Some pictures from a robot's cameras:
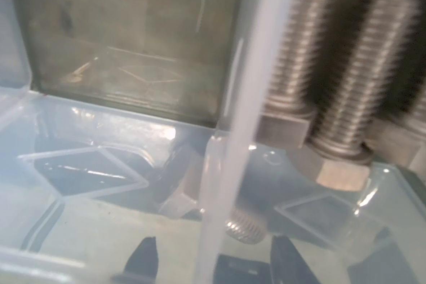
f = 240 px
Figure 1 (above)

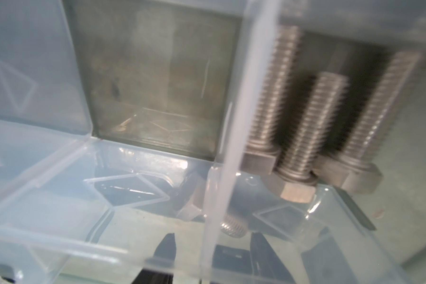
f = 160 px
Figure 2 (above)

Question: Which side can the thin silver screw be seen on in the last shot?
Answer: right

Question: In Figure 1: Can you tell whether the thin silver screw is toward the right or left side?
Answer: right

